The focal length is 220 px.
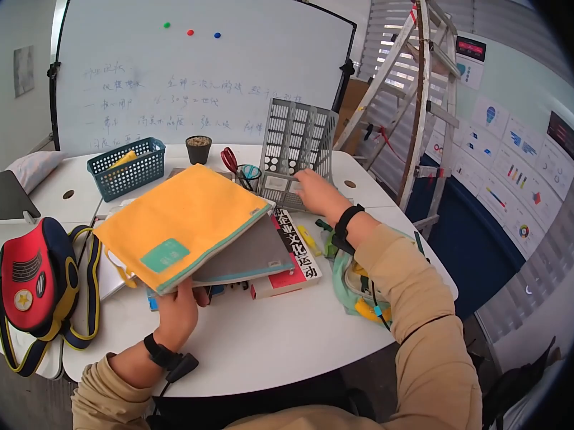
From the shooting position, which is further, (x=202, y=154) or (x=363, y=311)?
(x=202, y=154)

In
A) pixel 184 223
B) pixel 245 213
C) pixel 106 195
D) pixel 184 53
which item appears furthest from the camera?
pixel 184 53

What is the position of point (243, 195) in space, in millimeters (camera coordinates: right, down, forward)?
(-102, -45, 502)

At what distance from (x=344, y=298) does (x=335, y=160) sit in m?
0.777

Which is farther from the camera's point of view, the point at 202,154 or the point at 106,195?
the point at 202,154

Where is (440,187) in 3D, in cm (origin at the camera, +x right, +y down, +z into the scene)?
(98.7, -16.3, 114.5)

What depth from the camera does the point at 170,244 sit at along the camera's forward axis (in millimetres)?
329

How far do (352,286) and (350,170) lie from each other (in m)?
0.705

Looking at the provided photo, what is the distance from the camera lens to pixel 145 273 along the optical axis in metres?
0.264

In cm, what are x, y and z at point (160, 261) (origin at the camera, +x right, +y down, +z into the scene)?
(-19.5, 7.5, 29.4)

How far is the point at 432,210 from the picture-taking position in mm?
1257

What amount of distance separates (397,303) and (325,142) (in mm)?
648

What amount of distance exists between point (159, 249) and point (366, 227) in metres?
0.369

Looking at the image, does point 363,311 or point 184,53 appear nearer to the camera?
point 363,311

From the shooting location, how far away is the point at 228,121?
0.983 m

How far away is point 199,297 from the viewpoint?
356mm

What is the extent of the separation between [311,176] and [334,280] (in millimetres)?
269

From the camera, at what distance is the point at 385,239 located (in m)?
0.380

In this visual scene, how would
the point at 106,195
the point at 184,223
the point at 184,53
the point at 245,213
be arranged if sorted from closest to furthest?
the point at 184,223
the point at 245,213
the point at 106,195
the point at 184,53

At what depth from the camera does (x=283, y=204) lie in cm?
68.4

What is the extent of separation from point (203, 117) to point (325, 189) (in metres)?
0.763

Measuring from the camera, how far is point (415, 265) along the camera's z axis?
326mm

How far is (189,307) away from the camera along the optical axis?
0.303 meters
